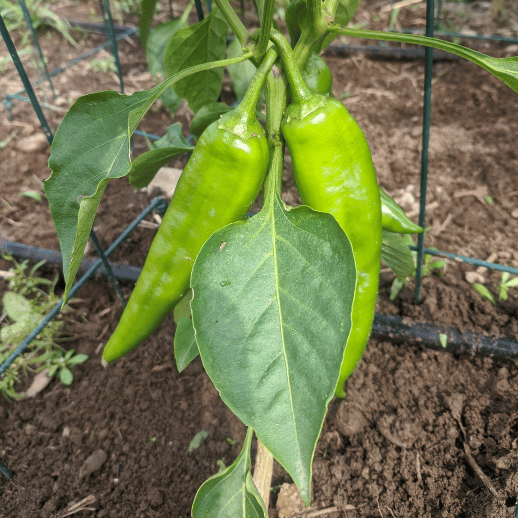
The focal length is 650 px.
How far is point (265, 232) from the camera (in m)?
0.320
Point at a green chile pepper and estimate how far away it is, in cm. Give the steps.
Pixel: (336, 190)
Edges: (279, 35), (344, 395)
Span in the image = √((344 - 279)² + (395 - 35)²) = 366 px
True span ≈ 18.3 cm
Distance = focal length × true span / span in the image = 650 × 18.3 / 366 = 32.5 cm
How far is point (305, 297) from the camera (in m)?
0.299
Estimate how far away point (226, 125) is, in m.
0.317
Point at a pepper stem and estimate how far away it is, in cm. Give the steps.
Pixel: (291, 68)
Edges: (275, 30), (304, 100)
Span in the image = √((304 - 275)² + (100 - 30)²) = 76 px
True span ≈ 3.7 cm
Distance = focal length × true span / span in the image = 650 × 3.7 / 76 = 31.6 cm
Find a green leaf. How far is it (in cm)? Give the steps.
Pixel: (275, 325)
Edges: (271, 201), (307, 501)
Span in the image = √((307 - 271)² + (501 - 201)²) = 302 px
True span ≈ 13.8 cm
Distance = focal length × true span / span in the image = 650 × 13.8 / 302 = 29.7 cm
